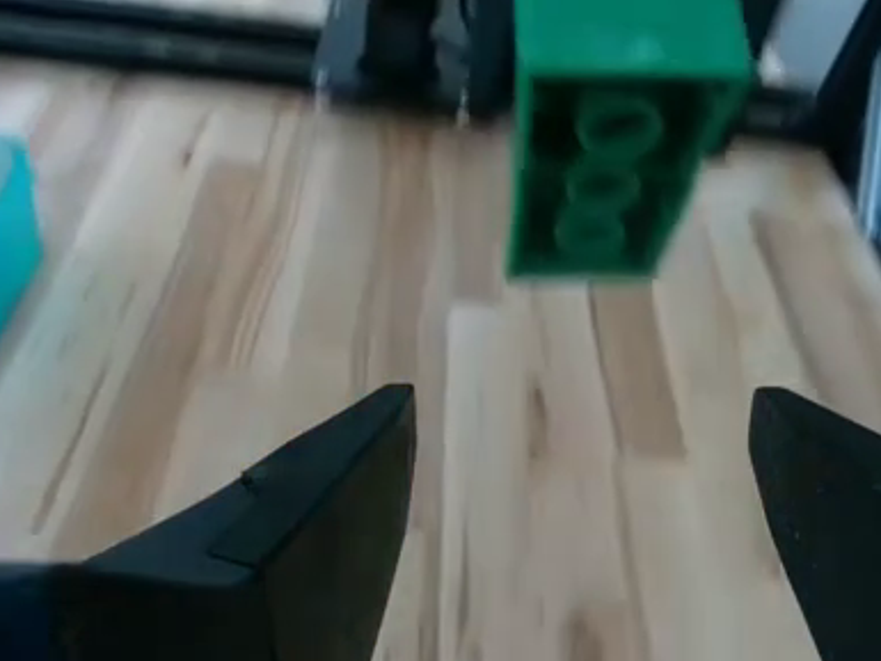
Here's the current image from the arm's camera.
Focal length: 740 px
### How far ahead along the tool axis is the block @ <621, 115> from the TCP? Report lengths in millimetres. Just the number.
25

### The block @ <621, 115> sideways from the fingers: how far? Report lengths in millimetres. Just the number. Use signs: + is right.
+4

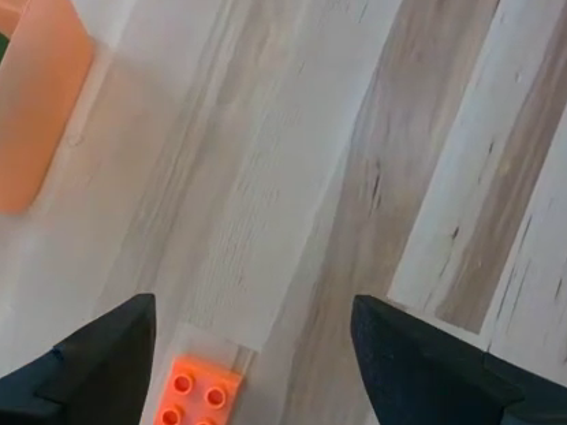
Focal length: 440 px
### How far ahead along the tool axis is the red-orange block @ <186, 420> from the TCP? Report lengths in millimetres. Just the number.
65

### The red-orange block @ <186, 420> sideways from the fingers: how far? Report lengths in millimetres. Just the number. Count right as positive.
-27

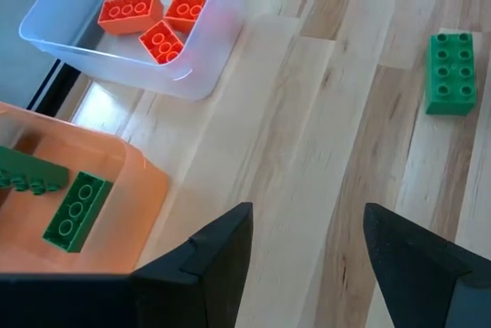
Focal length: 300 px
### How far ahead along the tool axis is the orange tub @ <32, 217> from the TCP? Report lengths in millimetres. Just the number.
148

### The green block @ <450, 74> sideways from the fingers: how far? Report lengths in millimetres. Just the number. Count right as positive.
+115

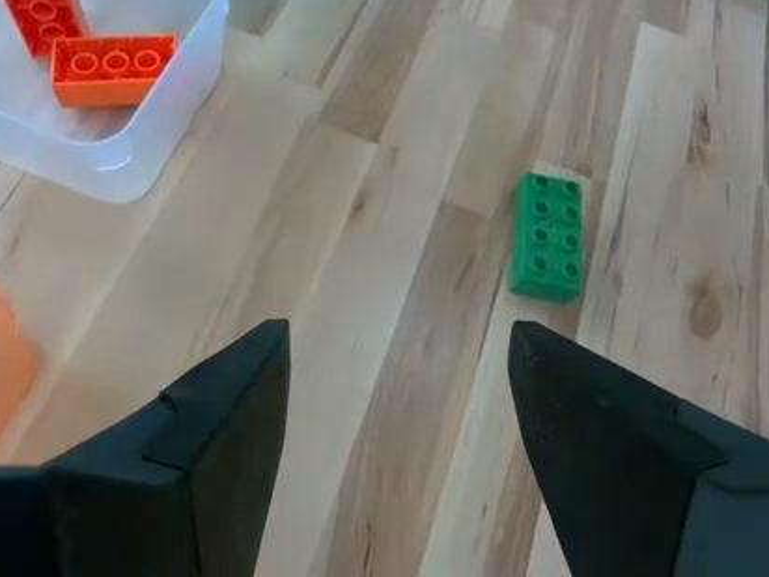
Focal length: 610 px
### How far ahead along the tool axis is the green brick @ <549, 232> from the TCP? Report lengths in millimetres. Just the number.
194

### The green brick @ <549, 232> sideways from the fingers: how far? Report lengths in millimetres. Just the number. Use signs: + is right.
+87

